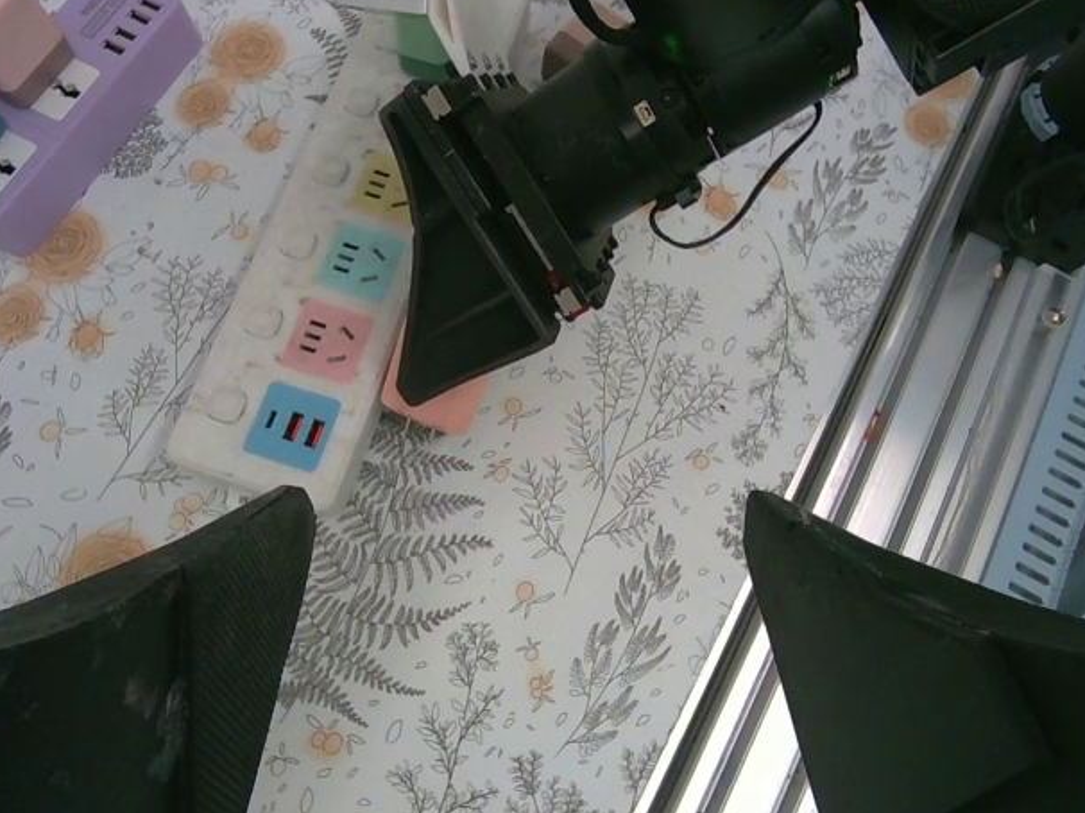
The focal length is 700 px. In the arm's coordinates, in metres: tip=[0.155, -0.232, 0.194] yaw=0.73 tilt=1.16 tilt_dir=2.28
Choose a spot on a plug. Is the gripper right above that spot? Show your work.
Plug: at (11, 45)
Spot straight below the gripper: (504, 570)
Error right in the picture ≈ -0.228 m
Error up in the picture ≈ 0.223 m
Picture right, in the arm's axes = (cos(yaw), sin(yaw)) = (cos(0.73), sin(0.73)) = (0.745, 0.667)
Picture up, in the arm's axes = (-sin(yaw), cos(yaw)) = (-0.667, 0.745)
Move = error right · picture right + error up · picture up = -0.228 · (0.745, 0.667) + 0.223 · (-0.667, 0.745) = (-0.319, 0.014) m
Target = tip + move = (0.155, -0.232) + (-0.319, 0.014) = (-0.164, -0.218) m
Distance to move = √((-0.319)² + 0.014²) = 0.319 m
Lined up (within 0.02 m)? 0.319 ≥ 0.02, so no
